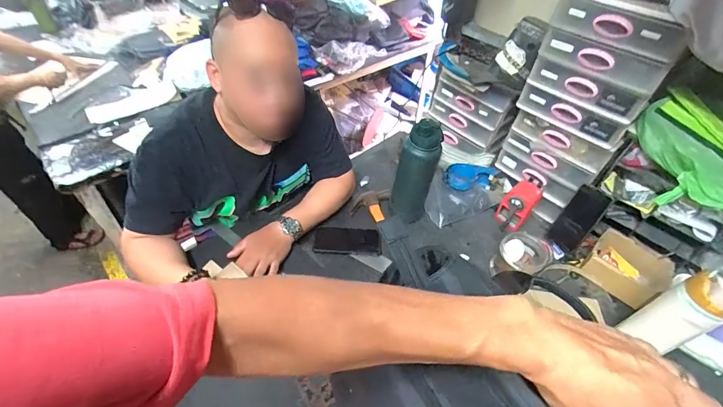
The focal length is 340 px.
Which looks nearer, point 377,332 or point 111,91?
point 377,332

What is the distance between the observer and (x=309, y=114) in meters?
0.782

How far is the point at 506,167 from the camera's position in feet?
3.285

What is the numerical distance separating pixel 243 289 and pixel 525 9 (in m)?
1.129

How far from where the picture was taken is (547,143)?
2.866 feet

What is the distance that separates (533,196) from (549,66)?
31.1cm

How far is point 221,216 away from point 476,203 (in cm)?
67.0

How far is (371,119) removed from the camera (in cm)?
263.8

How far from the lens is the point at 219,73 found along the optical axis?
0.679 m

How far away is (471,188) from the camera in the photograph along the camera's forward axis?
0.996 meters

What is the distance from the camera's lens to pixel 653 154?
2.359ft

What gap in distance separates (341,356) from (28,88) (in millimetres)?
2143

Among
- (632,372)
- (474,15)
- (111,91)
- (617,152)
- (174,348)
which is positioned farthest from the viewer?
(111,91)

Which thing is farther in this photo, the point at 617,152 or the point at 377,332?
the point at 617,152

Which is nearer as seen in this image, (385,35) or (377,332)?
(377,332)

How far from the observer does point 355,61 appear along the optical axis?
2052 millimetres

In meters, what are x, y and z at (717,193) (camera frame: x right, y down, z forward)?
(0.670, -0.019, 0.644)

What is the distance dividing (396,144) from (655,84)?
63.9cm

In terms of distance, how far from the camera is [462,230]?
0.938m

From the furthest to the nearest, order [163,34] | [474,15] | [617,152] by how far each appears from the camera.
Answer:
[163,34]
[474,15]
[617,152]

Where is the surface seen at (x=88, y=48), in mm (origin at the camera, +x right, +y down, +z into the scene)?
(-1636, -928, 2054)

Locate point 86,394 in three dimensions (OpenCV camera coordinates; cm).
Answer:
(-14.8, 10.3, 18.4)

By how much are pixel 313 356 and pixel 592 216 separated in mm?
865
